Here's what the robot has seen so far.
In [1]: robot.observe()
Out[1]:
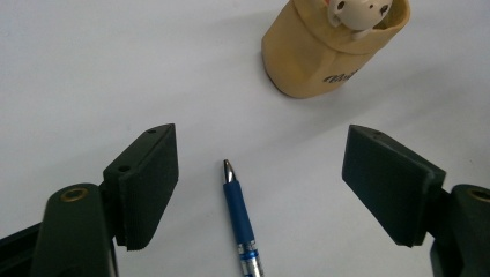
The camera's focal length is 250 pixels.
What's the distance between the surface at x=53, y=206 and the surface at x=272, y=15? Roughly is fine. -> Approximately 239 mm
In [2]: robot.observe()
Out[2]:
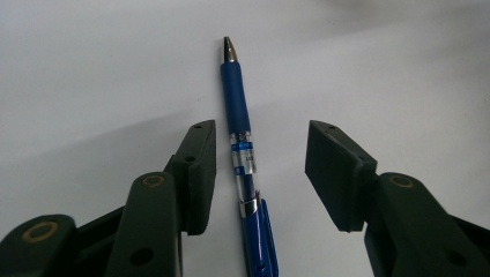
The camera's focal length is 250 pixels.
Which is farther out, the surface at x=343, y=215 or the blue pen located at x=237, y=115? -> The blue pen located at x=237, y=115
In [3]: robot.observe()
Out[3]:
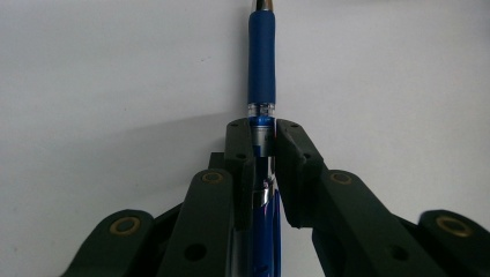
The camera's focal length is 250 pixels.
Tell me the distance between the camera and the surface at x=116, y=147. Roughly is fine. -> Approximately 97 mm
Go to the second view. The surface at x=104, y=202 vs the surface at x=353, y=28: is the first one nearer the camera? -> Yes
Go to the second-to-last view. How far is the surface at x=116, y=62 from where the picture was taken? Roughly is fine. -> Approximately 124 mm
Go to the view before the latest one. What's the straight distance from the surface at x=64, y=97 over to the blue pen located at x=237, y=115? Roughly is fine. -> Approximately 82 mm
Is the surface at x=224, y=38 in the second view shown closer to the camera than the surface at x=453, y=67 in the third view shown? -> Yes
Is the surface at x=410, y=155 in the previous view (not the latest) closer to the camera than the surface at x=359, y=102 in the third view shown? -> No
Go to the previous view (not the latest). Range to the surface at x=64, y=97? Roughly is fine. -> Approximately 115 mm
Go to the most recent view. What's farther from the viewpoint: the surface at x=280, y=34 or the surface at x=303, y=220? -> The surface at x=280, y=34
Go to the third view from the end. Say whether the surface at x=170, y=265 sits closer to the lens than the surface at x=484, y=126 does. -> Yes
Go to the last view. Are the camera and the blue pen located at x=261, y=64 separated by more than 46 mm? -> Yes
